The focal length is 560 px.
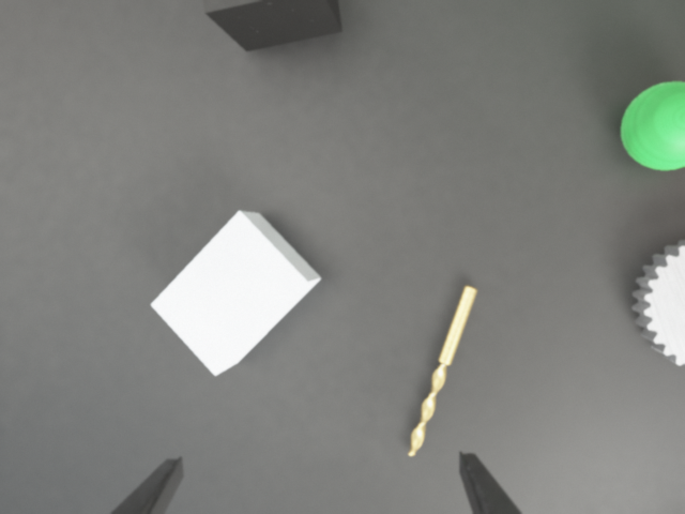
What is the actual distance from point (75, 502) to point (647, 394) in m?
0.250

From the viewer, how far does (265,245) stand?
0.214 meters

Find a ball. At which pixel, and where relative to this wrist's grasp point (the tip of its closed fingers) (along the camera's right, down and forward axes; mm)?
(656, 126), offset (108, -91, 52)

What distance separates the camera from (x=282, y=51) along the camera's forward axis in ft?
0.769

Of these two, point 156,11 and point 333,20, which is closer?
point 333,20

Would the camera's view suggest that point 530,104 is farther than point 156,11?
No

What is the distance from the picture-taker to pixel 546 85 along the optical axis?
216mm

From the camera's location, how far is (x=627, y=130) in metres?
0.194

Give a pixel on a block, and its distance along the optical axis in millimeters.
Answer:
[234, 290], 217 millimeters

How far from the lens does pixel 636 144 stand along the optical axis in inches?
7.55

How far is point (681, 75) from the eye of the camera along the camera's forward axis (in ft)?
0.679

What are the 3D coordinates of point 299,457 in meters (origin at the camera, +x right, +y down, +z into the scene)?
(-0.018, 0.085, 0.239)

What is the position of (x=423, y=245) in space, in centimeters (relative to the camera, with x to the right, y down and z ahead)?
(3.2, -0.5, 22.6)

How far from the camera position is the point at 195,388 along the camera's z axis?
0.808 feet

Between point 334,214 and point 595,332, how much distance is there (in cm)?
11.2

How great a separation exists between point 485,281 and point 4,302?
21.8 cm

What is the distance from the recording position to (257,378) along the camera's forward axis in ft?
0.791

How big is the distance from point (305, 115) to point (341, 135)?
0.018 m
